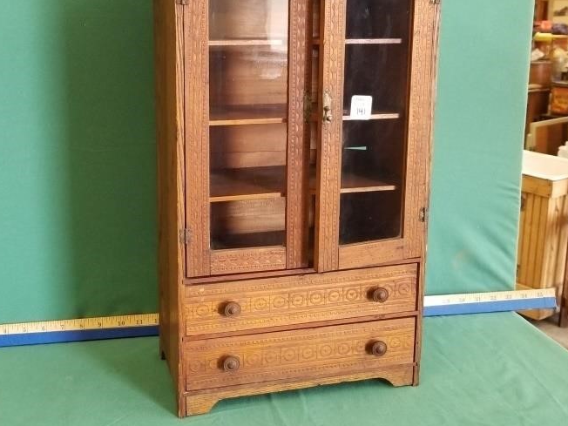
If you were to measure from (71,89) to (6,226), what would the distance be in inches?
15.5

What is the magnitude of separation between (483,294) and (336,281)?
28.1 inches

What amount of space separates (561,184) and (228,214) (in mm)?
2375

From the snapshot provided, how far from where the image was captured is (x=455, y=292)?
2152mm

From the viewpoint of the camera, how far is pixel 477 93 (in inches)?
79.8

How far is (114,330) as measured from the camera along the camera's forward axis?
1.89 meters

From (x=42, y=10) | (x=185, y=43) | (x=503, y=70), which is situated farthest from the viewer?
(x=503, y=70)

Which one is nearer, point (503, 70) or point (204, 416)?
point (204, 416)

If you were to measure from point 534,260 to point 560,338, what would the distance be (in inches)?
16.7

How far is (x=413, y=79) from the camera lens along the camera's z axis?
1590 mm

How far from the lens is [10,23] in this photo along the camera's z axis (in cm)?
165

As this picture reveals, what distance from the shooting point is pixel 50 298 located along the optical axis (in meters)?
1.85

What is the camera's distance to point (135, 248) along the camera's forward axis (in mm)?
1868

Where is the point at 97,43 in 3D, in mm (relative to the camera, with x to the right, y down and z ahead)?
(-468, -423, 1710)

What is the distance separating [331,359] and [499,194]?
0.79m

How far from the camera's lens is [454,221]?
6.86 feet

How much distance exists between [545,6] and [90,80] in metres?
10.3

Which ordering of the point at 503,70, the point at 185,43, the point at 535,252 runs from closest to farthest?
the point at 185,43 < the point at 503,70 < the point at 535,252

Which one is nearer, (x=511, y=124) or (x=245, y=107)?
(x=245, y=107)

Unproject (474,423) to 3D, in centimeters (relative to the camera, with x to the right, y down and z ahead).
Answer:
(42, 46, 159)

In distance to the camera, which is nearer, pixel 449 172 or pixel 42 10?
pixel 42 10

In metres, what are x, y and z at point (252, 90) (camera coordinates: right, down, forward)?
(-0.07, -0.27, 1.51)

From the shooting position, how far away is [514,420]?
63.1 inches
